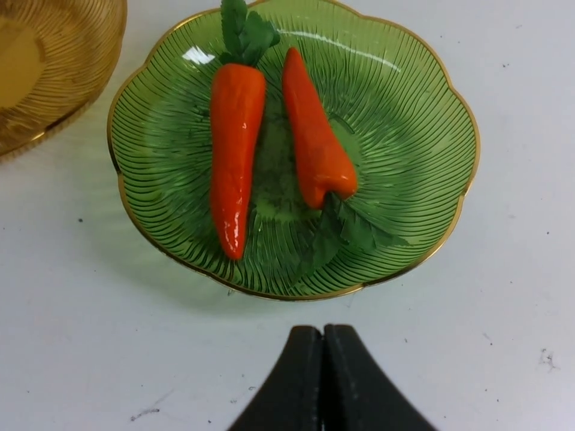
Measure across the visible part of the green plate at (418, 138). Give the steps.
Real size ≈ 24.5 cm
Opposite edges: (125, 83), (460, 212)
Apparent size = √((460 - 125)² + (212 - 83)²) = 359 px
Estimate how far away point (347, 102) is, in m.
0.43
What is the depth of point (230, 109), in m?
0.38
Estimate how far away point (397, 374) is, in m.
0.34
